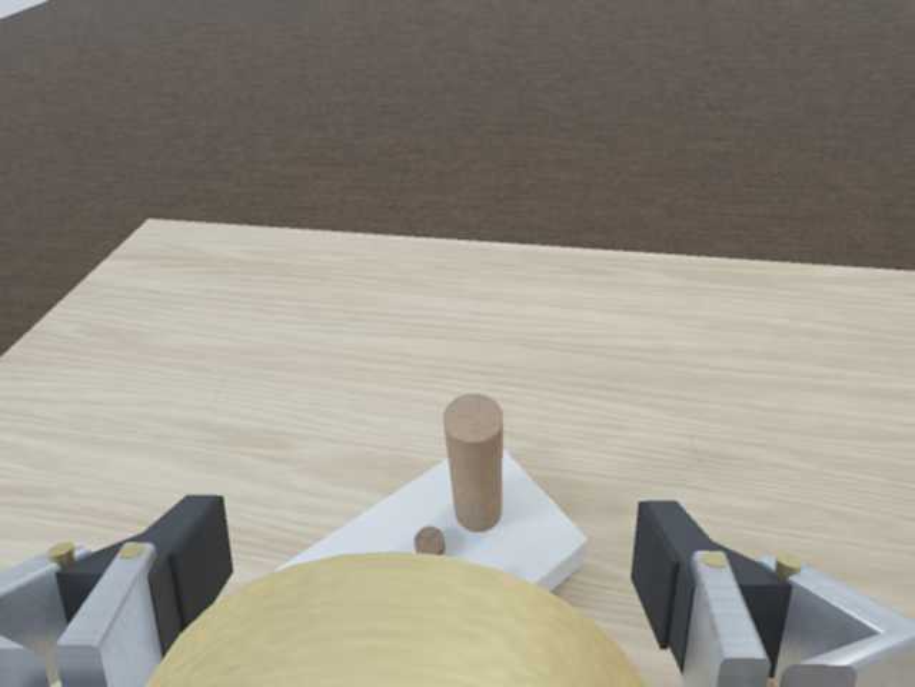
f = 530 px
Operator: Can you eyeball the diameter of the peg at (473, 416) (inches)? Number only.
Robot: 0.8
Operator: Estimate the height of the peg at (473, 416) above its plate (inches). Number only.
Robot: 2.6
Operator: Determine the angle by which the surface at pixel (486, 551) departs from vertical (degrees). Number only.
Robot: 90
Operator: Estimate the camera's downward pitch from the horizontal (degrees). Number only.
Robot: 45
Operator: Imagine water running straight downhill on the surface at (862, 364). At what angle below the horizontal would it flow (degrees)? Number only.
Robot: 0
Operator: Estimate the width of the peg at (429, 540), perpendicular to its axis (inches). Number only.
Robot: 0.5
